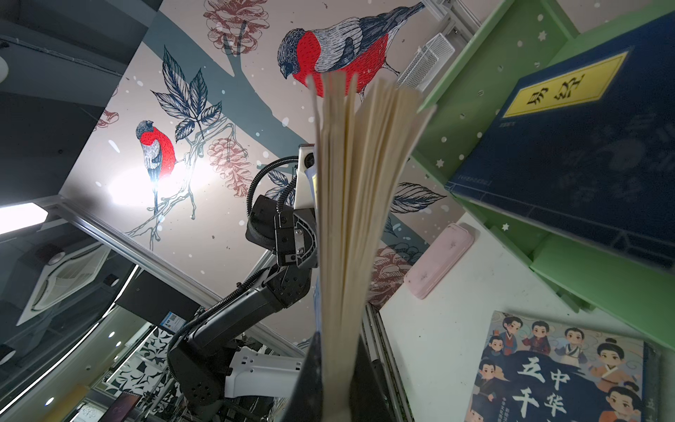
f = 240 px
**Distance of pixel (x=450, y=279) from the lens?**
570 millimeters

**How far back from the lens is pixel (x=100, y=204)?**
690 millimeters

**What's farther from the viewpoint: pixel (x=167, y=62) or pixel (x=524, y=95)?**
pixel (x=167, y=62)

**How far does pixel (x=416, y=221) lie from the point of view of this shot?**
748 millimeters

